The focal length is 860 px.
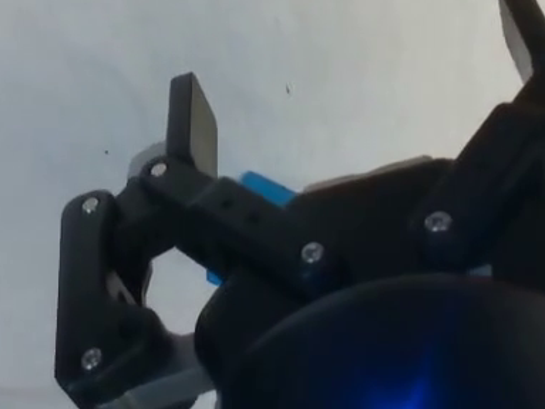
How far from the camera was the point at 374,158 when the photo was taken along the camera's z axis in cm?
50.2

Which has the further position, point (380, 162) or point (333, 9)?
point (380, 162)

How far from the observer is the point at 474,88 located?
0.468m

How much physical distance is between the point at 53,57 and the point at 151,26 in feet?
0.186

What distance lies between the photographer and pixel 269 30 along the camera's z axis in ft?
1.444

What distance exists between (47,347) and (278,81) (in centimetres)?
28.8

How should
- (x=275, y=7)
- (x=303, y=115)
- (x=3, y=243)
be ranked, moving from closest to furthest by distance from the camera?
(x=275, y=7), (x=303, y=115), (x=3, y=243)

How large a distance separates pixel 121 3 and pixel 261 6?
7.0 cm

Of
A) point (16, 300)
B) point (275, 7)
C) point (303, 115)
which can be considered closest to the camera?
point (275, 7)

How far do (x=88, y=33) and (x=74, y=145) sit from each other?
7.9 centimetres

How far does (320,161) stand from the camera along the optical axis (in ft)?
1.653

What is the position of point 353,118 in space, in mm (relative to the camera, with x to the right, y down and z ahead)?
(45, -48, 481)

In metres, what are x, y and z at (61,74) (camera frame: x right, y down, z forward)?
(-0.113, -0.070, 0.459)

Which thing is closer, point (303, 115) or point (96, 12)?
point (96, 12)

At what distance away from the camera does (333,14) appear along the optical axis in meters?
0.435

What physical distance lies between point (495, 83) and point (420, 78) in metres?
0.040

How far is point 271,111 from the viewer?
47.8 centimetres

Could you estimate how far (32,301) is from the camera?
23.24 inches

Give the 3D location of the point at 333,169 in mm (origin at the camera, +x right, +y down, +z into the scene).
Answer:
(36, -21, 508)

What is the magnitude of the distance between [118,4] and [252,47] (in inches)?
2.83

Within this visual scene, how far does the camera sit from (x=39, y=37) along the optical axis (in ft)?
1.450

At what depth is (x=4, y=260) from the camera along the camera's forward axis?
0.562m

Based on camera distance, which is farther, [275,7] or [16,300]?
[16,300]
